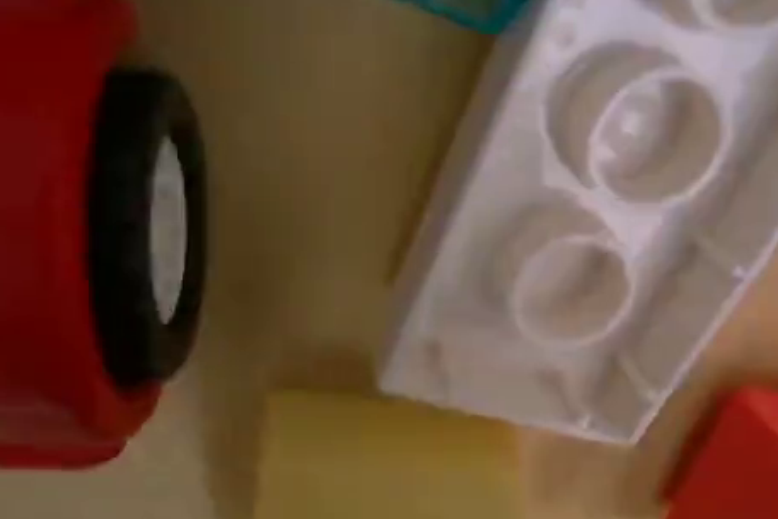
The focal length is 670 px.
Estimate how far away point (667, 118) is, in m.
0.061
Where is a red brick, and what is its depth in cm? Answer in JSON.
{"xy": [737, 507], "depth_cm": 8.5}
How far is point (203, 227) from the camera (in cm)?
7.1
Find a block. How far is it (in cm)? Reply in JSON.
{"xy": [388, 507], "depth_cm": 7.8}
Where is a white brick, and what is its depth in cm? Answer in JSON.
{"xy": [481, 337], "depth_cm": 7.4}
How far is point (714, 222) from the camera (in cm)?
6.7
